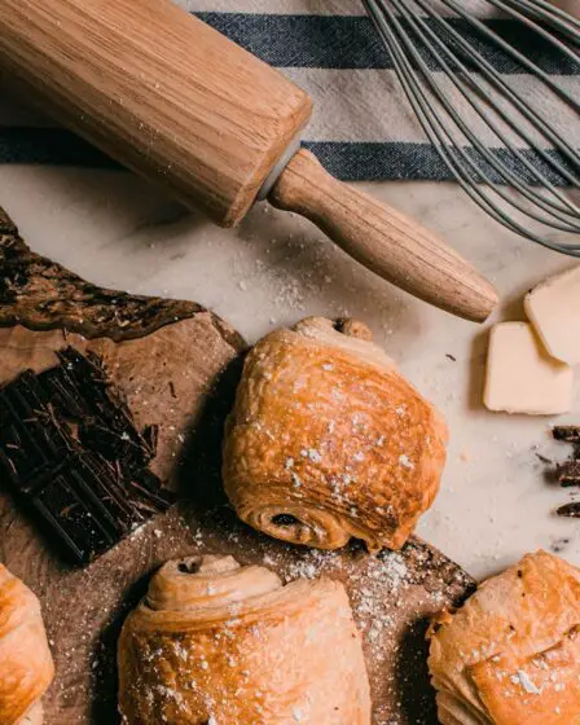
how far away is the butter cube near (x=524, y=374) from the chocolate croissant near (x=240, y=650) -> My estimate is 152 mm.
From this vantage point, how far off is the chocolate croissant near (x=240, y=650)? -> Looks like 518 mm.
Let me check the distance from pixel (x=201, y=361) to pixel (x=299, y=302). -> Just about 53 mm.
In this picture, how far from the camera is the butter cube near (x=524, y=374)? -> Approximately 577 mm.
